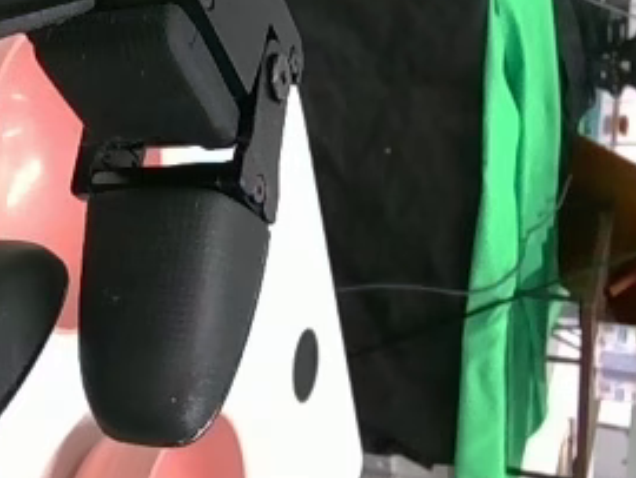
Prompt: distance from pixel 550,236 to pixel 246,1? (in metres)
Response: 1.049 m

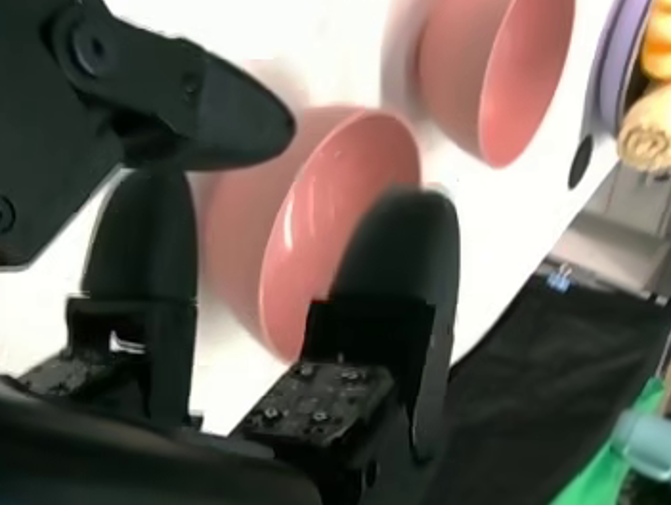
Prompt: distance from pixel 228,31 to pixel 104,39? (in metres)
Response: 0.235 m

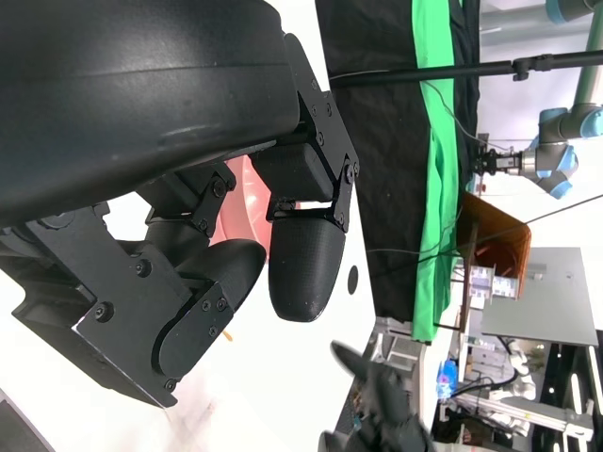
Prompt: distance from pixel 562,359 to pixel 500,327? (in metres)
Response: 4.505 m

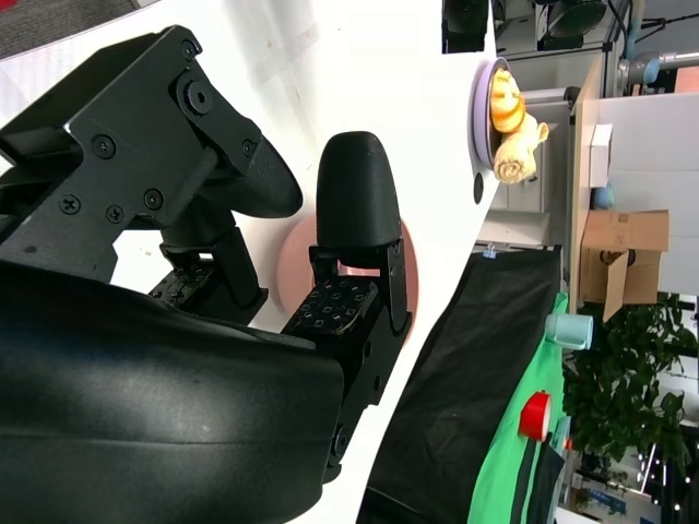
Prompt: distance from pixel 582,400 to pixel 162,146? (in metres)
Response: 3.995 m

